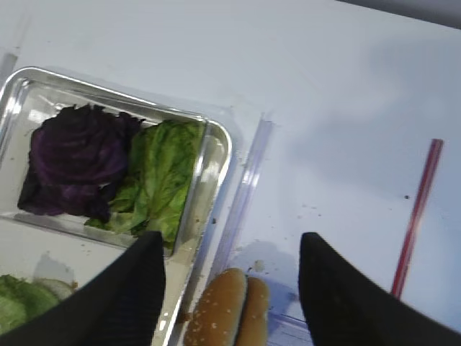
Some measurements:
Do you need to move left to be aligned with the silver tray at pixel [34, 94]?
yes
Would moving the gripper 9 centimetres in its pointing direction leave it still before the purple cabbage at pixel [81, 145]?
yes
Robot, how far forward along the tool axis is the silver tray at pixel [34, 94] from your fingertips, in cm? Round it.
30 centimetres
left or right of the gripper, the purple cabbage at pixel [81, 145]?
left
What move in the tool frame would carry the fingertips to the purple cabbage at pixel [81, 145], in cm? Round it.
14 centimetres to the left, 3 centimetres down, 21 centimetres forward
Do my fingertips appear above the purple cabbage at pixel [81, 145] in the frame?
no
